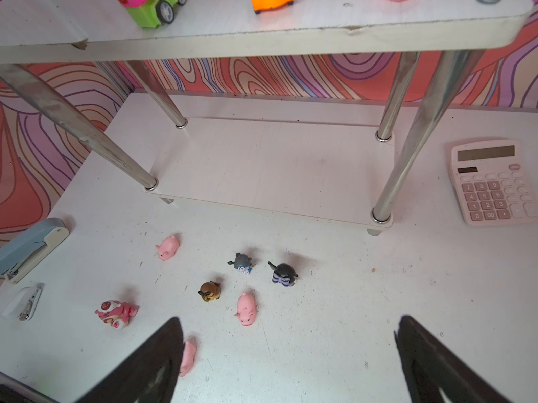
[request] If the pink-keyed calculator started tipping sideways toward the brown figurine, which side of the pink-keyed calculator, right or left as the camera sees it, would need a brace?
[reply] left
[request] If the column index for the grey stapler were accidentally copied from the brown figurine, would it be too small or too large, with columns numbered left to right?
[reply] too large
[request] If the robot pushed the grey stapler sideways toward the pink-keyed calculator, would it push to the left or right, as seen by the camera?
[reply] right
